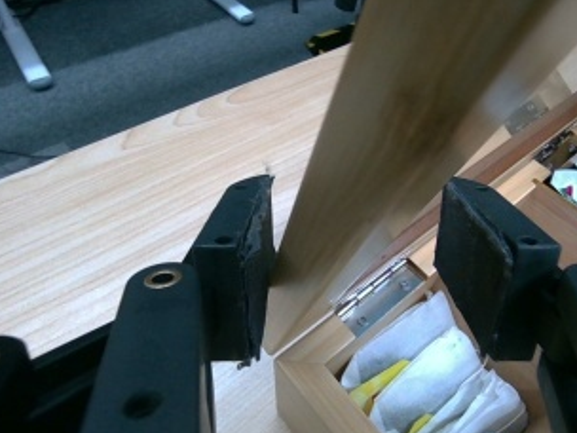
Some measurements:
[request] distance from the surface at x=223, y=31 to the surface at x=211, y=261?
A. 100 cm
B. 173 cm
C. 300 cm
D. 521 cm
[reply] B. 173 cm
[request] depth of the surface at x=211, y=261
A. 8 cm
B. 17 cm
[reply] A. 8 cm
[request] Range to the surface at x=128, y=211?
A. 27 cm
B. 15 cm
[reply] A. 27 cm
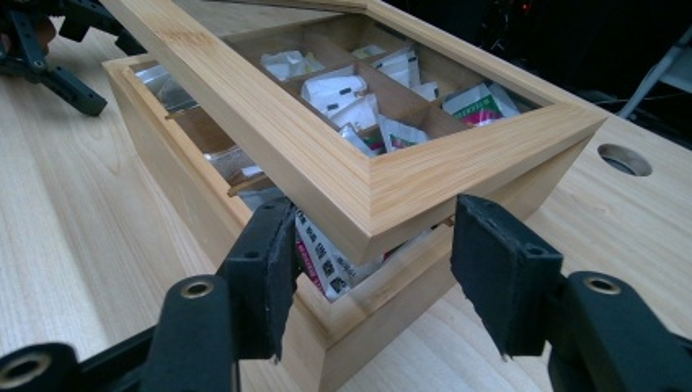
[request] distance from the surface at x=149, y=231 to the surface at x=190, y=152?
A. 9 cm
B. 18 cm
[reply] A. 9 cm
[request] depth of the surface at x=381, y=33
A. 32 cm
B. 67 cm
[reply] A. 32 cm
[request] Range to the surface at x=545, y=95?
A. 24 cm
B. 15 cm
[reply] A. 24 cm
